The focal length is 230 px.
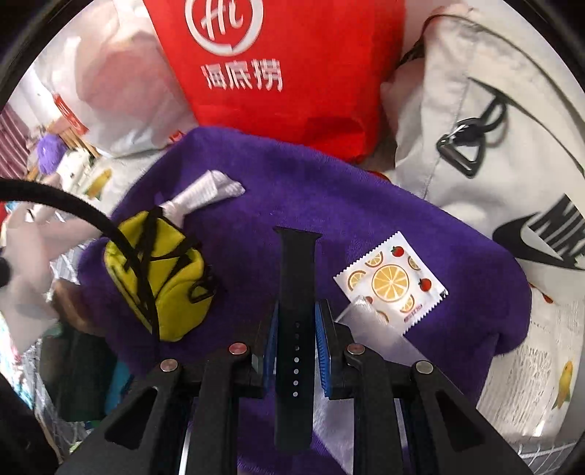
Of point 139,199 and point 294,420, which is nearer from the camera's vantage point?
point 294,420

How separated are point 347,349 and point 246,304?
0.306ft

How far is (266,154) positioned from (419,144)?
4.92 inches

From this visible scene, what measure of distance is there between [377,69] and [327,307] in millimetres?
161

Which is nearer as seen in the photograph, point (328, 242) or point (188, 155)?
point (328, 242)

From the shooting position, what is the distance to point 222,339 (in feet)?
0.466

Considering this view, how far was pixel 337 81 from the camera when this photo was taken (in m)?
0.121

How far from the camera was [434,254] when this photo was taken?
147 millimetres

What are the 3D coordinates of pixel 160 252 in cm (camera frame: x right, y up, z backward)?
(-9.8, -0.3, -14.1)

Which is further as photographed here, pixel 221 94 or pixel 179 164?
pixel 179 164

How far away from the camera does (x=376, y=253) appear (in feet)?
0.522

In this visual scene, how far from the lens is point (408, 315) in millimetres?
137

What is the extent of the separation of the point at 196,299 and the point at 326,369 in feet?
0.320

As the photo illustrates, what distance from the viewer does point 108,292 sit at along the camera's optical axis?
141 mm

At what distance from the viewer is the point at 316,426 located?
0.104 meters

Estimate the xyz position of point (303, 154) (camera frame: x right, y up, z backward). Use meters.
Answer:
(0.005, 0.076, -0.169)

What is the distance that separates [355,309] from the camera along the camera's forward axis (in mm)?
122

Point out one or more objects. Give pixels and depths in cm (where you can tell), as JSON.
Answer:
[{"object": "white folded cloth", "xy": [208, 193], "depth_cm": 18.2}, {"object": "black watch strap", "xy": [297, 277], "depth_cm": 12.8}, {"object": "small yellow pouch", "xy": [160, 281], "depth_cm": 13.7}, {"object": "citrus-print sachet", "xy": [391, 281], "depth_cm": 14.8}, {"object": "grey Nike bag", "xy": [493, 145]}]
